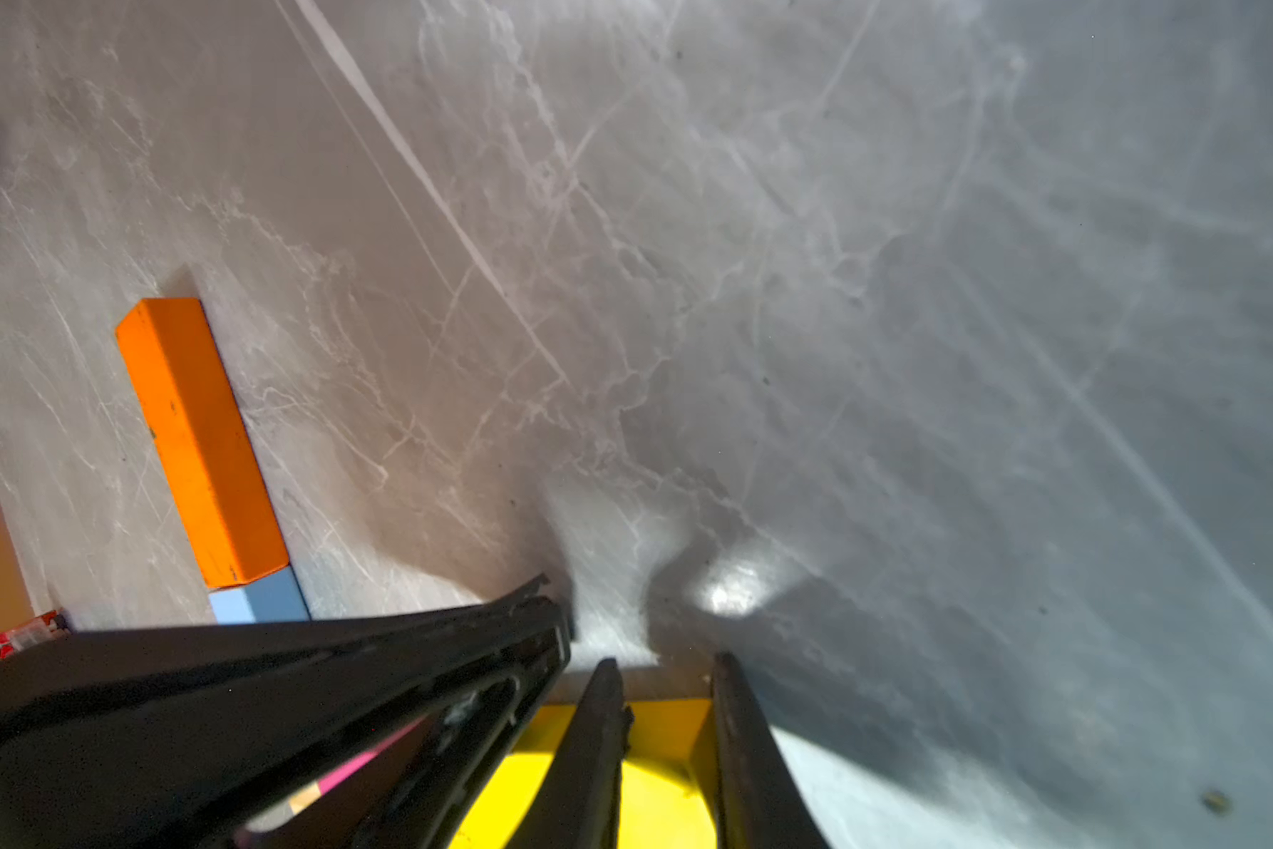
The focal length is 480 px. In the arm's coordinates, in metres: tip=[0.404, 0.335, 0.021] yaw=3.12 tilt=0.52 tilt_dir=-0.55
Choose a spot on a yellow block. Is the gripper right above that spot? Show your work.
Yellow block: pixel (667, 780)
Going straight down, the gripper lands at: (685, 664)
Gap right in the picture ≈ 0.003 m
Gap up in the picture ≈ -0.012 m
Picture right, in the arm's axes = (cos(yaw), sin(yaw)) = (cos(3.12), sin(3.12)) = (-1.000, 0.022)
Picture up, in the arm's axes = (-sin(yaw), cos(yaw)) = (-0.022, -1.000)
Move = gap right × picture right + gap up × picture up = 0.003 × (-1.000, 0.022) + (-0.012) × (-0.022, -1.000) = (-0.003, 0.012) m
Goal = tip + move = (0.404, 0.335) + (-0.003, 0.012) = (0.401, 0.347) m
Distance to move = √((-0.003)² + 0.012²) = 0.012 m
Lined up (within 0.02 m)? 0.012 < 0.02, so yes
